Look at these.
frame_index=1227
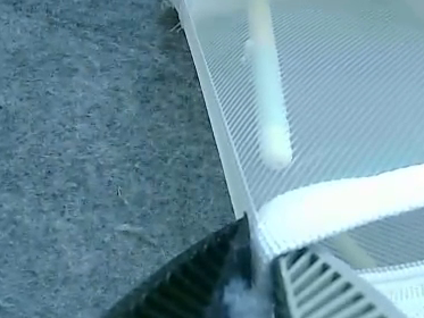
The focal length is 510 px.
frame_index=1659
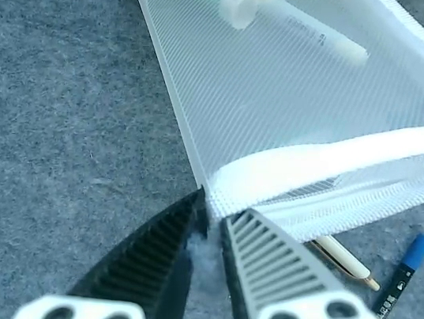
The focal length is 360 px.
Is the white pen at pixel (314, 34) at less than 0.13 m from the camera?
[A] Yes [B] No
[B]
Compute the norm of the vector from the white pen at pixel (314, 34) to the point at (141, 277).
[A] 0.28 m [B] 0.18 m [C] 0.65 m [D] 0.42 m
[B]
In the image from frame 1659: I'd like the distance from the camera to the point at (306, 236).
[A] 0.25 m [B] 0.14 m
[B]
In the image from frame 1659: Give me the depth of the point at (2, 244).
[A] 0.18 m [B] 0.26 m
[B]
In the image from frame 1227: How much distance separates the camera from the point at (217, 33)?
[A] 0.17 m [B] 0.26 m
[B]
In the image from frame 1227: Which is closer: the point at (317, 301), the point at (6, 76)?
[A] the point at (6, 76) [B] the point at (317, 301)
[B]
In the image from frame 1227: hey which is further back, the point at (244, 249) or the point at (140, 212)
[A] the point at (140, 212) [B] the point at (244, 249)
[A]
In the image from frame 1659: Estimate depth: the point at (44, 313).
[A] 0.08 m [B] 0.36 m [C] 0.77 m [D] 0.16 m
[A]
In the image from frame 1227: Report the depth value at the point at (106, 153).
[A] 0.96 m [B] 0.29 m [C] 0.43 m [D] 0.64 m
[B]
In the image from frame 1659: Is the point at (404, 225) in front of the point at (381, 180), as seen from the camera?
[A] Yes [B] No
[B]
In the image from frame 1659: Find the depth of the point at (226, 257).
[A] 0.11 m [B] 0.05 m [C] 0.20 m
[A]
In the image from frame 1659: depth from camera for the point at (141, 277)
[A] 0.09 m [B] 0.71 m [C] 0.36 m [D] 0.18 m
[A]
